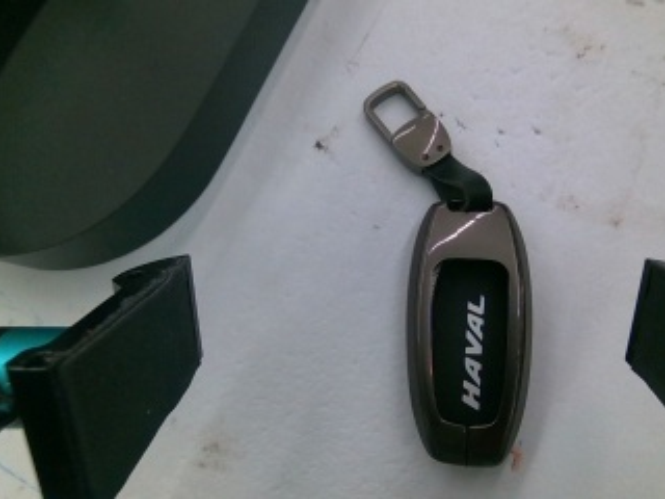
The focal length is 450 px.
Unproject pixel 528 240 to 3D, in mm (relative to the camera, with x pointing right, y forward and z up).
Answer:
(74, 165, 4)

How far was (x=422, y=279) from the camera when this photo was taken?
0.152m

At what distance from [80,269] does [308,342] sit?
0.349 feet

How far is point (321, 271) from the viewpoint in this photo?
0.179 m

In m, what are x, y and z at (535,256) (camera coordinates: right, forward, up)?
(0.076, 0.163, -0.003)

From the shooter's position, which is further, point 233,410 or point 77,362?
point 233,410

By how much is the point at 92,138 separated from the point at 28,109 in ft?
0.135

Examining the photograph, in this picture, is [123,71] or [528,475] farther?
[123,71]

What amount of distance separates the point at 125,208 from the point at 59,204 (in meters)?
0.059

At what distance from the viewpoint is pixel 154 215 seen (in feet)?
0.613

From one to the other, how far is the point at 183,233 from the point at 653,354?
17.0 cm

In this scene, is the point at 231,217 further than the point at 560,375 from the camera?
Yes

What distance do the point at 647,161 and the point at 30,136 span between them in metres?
0.271

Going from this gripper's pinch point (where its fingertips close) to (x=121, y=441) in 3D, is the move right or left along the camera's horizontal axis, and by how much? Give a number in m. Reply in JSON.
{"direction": "left", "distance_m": 0.049}

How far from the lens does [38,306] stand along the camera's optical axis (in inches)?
7.92

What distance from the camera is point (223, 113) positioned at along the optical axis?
188 mm

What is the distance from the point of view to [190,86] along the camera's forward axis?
21.3 cm

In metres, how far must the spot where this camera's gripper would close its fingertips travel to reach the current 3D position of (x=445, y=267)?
0.046

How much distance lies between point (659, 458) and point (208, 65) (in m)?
0.238

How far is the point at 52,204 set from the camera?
8.34 inches

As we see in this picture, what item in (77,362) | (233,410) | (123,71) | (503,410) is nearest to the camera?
(77,362)

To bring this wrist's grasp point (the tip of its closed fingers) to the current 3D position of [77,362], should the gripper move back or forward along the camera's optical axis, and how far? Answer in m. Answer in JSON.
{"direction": "back", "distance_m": 0.052}

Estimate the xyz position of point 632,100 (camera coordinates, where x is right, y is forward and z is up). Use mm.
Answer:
(120, 170, 59)

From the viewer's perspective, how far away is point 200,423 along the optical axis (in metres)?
0.174

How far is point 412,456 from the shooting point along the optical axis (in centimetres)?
15.6

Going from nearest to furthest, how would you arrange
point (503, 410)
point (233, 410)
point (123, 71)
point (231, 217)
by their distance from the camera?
point (503, 410) < point (233, 410) < point (231, 217) < point (123, 71)

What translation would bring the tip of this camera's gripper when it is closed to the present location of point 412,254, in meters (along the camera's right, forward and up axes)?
(0.013, 0.061, 0.005)
